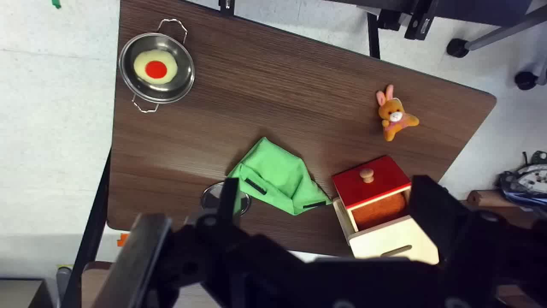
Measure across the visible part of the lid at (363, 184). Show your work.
Physical size ~ 11.7 cm
Edge pixels: (338, 194), (401, 170)
Size in pixels = sqrt((401 - 338)**2 + (194 - 170)**2) = 67 px
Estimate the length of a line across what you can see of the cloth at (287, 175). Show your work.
Physical size ~ 10.5 cm
Edge pixels: (270, 204), (298, 157)
Size in pixels = sqrt((298 - 270)**2 + (204 - 157)**2) = 55 px
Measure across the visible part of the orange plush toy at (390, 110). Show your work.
Physical size ~ 7.4 cm
Edge pixels: (379, 91), (401, 128)
Size in pixels = sqrt((401 - 379)**2 + (128 - 91)**2) = 43 px
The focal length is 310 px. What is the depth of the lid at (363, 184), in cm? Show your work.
Distance from the camera = focal length * physical size / size in pixels = 310 * 11.7 / 67 = 54.1 cm
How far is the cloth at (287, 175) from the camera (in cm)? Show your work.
Distance from the camera = focal length * physical size / size in pixels = 310 * 10.5 / 55 = 59.2 cm
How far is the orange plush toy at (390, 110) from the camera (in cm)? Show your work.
Distance from the camera = focal length * physical size / size in pixels = 310 * 7.4 / 43 = 53.3 cm
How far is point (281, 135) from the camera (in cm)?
54.1
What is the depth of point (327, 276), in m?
0.085
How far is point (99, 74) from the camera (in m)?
1.110
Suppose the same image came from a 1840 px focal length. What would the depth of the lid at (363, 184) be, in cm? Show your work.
Distance from the camera = focal length * physical size / size in pixels = 1840 * 11.7 / 67 = 321.3 cm
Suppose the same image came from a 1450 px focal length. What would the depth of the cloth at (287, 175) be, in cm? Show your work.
Distance from the camera = focal length * physical size / size in pixels = 1450 * 10.5 / 55 = 276.8 cm
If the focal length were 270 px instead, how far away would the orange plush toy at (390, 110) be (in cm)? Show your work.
Distance from the camera = focal length * physical size / size in pixels = 270 * 7.4 / 43 = 46.5 cm
